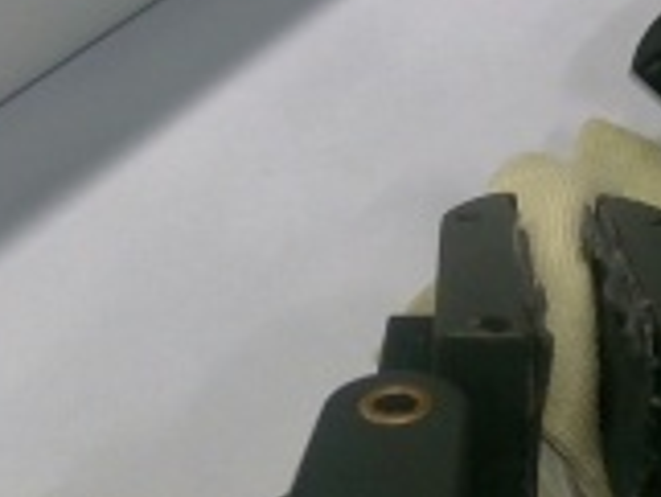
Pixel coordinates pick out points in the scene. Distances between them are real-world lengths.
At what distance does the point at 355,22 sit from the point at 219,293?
0.256ft

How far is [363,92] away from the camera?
20.9 centimetres

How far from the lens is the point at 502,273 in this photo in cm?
8.5

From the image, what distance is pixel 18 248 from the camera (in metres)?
0.19

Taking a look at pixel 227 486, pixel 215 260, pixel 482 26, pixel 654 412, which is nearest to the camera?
pixel 654 412

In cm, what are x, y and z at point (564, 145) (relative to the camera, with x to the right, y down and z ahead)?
(5.3, -2.3, 19.8)

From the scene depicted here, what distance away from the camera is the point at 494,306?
0.08 m

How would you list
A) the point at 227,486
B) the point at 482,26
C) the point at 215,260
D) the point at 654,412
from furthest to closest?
the point at 482,26 → the point at 215,260 → the point at 227,486 → the point at 654,412

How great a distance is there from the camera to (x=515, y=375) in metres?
0.07

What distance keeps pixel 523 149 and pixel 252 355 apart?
0.246 feet

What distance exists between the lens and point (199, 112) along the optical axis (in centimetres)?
20.7

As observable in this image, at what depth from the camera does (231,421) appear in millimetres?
169

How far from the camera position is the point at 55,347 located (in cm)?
17.9

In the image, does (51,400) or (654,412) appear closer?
(654,412)

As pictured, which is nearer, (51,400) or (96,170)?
(51,400)

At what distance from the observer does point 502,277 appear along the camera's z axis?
0.09 metres

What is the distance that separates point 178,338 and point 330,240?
1.42 inches

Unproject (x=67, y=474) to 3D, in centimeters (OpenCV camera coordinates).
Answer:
(-4.5, 4.0, 16.6)

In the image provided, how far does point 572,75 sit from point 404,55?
0.04 metres

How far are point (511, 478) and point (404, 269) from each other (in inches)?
4.26

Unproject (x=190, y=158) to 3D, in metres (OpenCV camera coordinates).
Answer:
(-0.028, -0.019, 0.201)

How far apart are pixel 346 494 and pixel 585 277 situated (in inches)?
1.75
